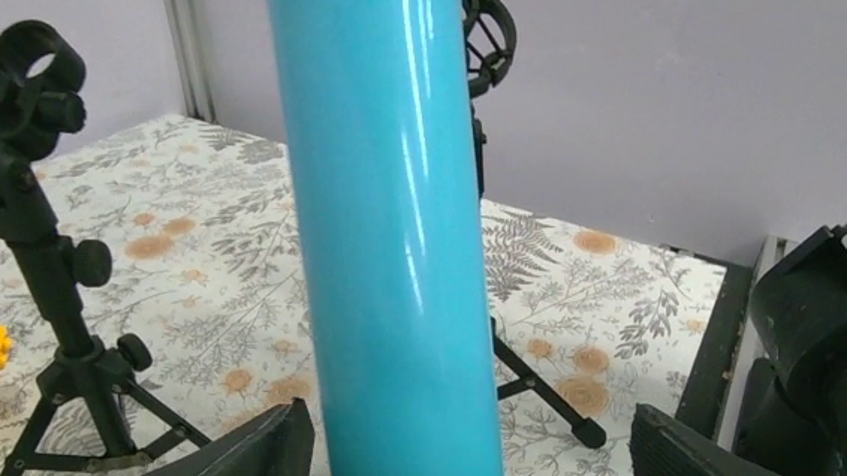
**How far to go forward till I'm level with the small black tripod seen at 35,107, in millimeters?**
156 mm along the approach axis.

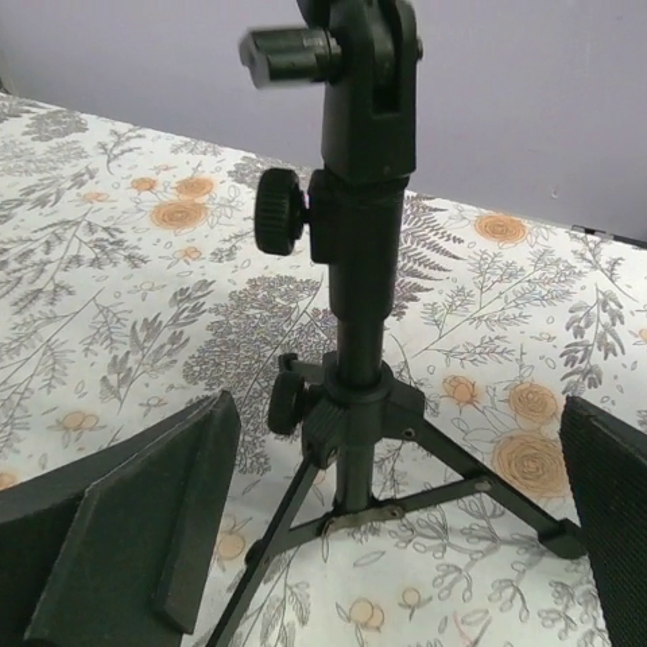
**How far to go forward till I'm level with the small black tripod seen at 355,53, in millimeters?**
35 mm along the approach axis.

